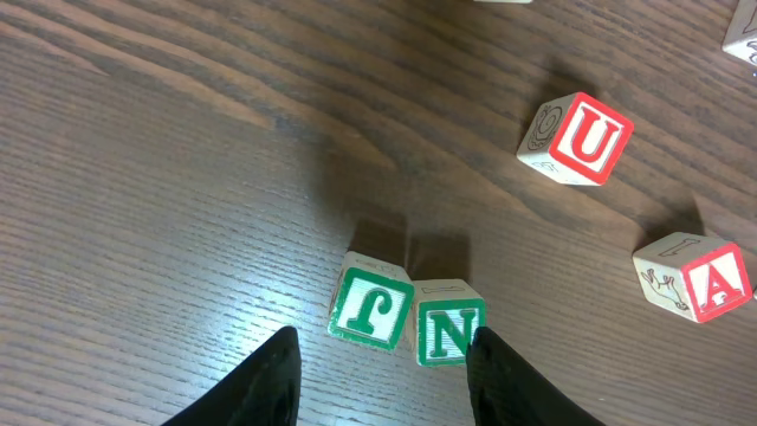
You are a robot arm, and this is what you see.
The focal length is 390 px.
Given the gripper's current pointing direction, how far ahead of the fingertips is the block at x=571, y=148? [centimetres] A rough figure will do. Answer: 9 cm along the approach axis.
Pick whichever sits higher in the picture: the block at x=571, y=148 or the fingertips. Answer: In the picture, the block at x=571, y=148 appears higher than the fingertips.
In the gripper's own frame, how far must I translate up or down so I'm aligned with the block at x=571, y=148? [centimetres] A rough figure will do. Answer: The gripper should go 3 cm up.
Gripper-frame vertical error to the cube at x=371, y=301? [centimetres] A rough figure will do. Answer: It's 3 cm down in the gripper's frame.
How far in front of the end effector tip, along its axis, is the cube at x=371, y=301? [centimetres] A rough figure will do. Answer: Around 6 cm forward.
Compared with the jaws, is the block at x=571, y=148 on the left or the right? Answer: For the block at x=571, y=148, it's right.
